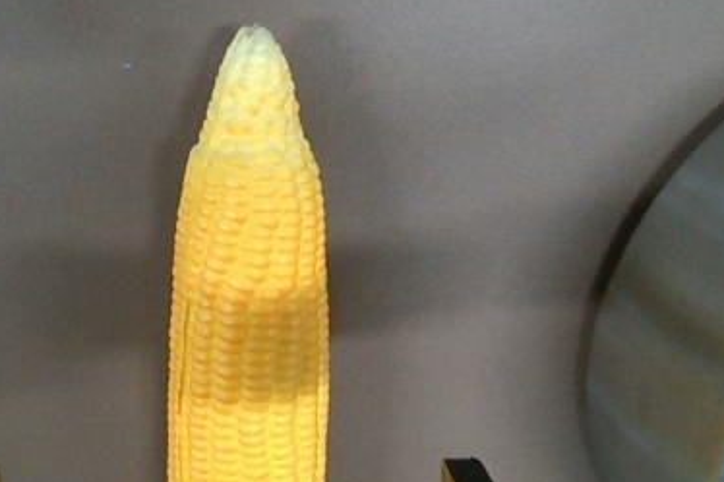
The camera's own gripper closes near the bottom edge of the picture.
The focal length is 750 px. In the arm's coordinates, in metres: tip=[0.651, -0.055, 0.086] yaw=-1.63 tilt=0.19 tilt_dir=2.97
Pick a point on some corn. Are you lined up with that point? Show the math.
Corn: at (250, 314)
Going straight down, the gripper lands at: (236, 368)
Gap right in the image ≈ 0.004 m
Gap up in the image ≈ 0.015 m
Image right, in the arm's axes = (cos(yaw), sin(yaw)) = (cos(-1.63), sin(-1.63)) = (-0.059, -0.998)
Image up, in the arm's axes = (-sin(yaw), cos(yaw)) = (0.998, -0.059)
Move = gap right · image right + gap up · image up = 0.004 · (-0.059, -0.998) + 0.015 · (0.998, -0.059) = (0.015, -0.005) m
Target = tip + move = (0.651, -0.055) + (0.015, -0.005) = (0.666, -0.060) m
Length of the move = √(0.015² + (-0.005)²) = 0.016 m
Lined up (within 0.02 m)? 0.016 < 0.02, so yes
